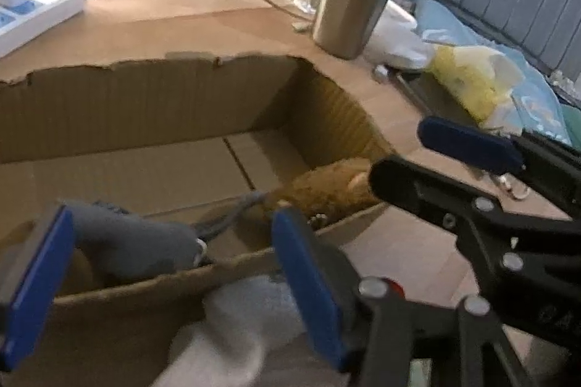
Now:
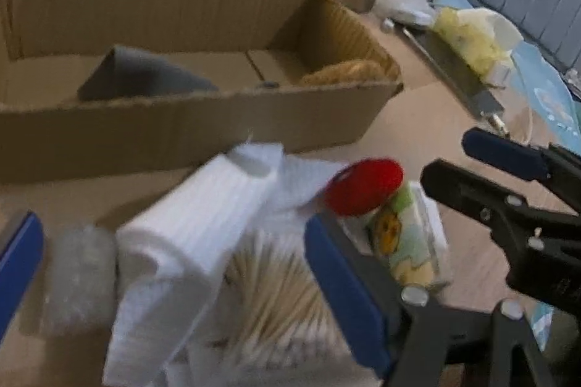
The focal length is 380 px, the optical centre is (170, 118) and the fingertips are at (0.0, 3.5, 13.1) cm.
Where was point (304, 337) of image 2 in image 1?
out of view
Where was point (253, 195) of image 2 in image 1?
out of view
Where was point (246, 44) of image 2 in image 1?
[226, 128]
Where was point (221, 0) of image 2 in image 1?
[196, 85]
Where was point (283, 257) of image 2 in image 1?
out of view
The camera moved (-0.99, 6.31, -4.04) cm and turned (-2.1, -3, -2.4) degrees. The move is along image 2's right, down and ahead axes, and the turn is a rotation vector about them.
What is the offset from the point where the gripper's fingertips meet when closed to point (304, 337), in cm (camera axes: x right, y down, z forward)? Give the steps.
In image 1: out of view, so can't triangulate
Depth by eye ~ 12.9 cm
Right of the camera ~ 5.5 cm
Down from the camera ~ 9.0 cm
Offset = (right, down, depth) - fingertips = (5.5, 9.0, 12.9) - (0.0, 3.5, 13.1) = (5.5, 5.5, -0.2) cm
Between the fingers? no
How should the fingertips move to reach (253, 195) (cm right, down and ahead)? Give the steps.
In image 1: out of view, so can't triangulate
Depth by eye ~ 14.5 cm
Right of the camera = (x - centre x) * depth / focal length = (253 - 170) * 14.5 / 380 = 3.2 cm
Down from the camera = (y - centre y) * depth / focal length = (195 - 118) * 14.5 / 380 = 2.9 cm
Offset = (right, down, depth) - fingertips = (3.2, 2.9, 14.5) - (0.0, 3.5, 13.1) = (3.2, -0.6, 1.4) cm
Between the fingers? maybe
